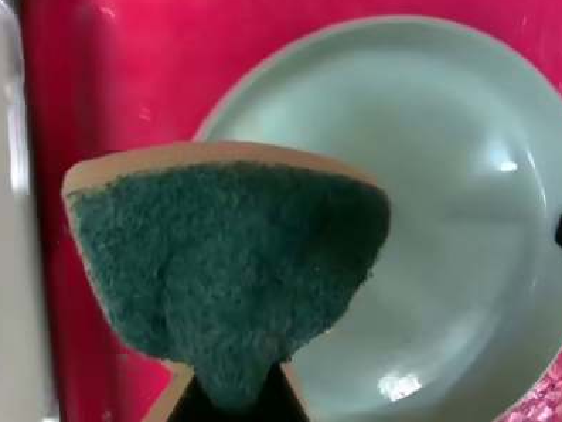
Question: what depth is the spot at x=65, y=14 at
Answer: 16.6 centimeters

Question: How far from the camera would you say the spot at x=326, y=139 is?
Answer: 19.7 centimeters

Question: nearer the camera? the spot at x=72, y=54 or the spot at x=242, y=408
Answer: the spot at x=242, y=408

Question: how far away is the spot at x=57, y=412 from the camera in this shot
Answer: 18.4 centimeters

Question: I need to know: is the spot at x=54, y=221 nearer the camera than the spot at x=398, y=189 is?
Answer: yep

